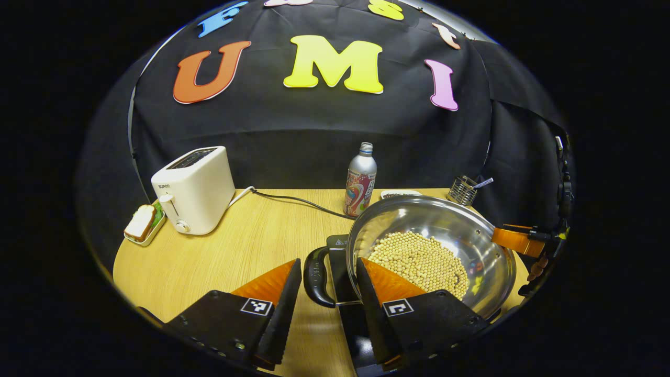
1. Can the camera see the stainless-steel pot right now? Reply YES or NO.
YES.
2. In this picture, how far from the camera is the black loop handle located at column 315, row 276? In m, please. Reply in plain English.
The camera is separated from the black loop handle located at column 315, row 276 by 0.124 metres.
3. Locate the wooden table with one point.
column 235, row 251
